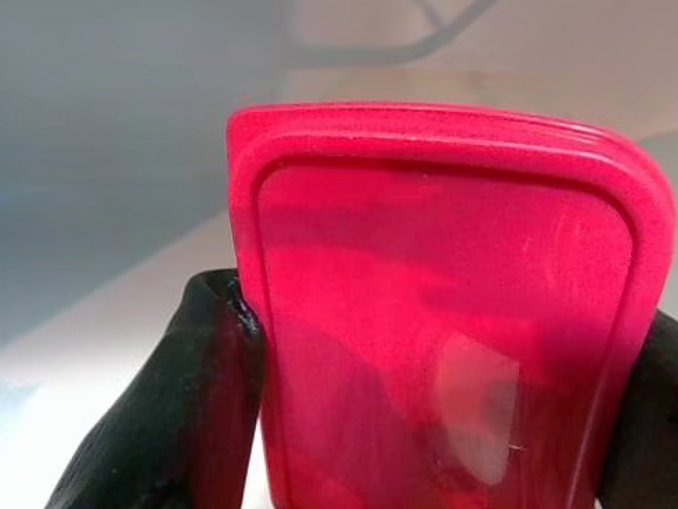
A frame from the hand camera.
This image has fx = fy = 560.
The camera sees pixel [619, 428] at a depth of 0.074 m.
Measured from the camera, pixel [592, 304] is 0.068 m away.
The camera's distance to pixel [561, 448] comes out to 0.077 m.
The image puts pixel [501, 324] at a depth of 0.074 m.
